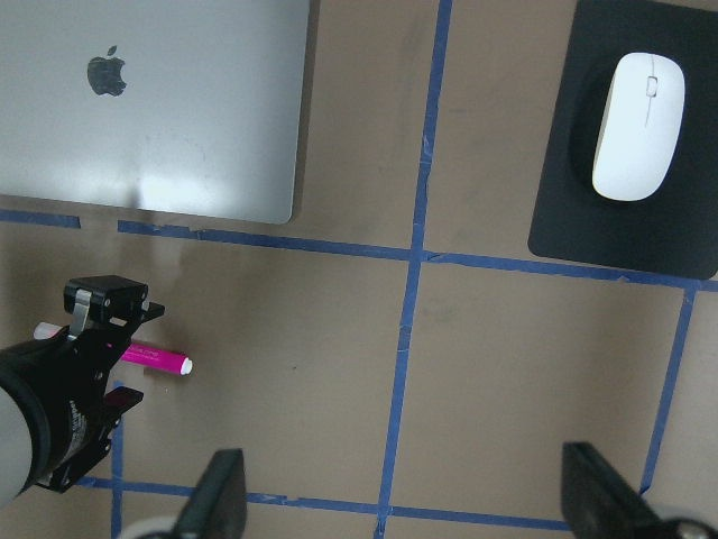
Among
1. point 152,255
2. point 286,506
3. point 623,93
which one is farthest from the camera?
point 286,506

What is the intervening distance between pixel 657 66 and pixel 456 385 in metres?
0.30

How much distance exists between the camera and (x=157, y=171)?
0.42 metres

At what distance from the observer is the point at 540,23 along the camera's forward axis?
16.04 inches

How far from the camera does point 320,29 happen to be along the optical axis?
0.41 meters

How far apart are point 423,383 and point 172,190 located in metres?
0.27

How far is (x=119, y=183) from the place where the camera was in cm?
42.2

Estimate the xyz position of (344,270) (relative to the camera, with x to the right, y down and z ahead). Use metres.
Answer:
(-0.014, 0.000, 0.444)

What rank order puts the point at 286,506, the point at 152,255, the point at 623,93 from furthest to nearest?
the point at 286,506 > the point at 152,255 > the point at 623,93

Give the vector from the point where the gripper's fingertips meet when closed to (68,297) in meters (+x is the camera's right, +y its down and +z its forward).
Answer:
(-0.195, -0.040, 0.167)

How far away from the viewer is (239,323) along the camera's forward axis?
1.484 feet

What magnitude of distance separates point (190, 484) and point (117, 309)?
221mm

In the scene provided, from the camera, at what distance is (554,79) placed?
0.41 metres

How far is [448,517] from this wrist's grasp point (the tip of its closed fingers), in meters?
0.38

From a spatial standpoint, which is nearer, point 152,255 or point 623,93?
point 623,93

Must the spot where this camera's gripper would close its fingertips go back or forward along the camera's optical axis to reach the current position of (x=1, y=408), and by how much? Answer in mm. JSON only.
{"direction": "forward", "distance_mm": 86}

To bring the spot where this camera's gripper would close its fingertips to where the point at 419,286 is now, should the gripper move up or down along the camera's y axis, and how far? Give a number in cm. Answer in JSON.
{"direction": "up", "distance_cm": 4.3}

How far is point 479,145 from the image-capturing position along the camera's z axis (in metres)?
0.42

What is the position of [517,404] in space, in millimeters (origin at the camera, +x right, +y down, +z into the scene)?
(139, 121, 466)

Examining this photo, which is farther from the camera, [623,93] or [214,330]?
[214,330]

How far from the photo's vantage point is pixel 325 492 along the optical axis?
0.48m

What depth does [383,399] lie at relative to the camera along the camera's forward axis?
46.5cm

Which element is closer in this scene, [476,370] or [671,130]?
[671,130]

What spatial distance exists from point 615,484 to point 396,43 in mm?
370

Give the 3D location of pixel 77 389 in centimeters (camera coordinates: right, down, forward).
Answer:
(-16.3, 6.9, 29.9)

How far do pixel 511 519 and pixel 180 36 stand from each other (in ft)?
1.66

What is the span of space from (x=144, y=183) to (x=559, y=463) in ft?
1.43
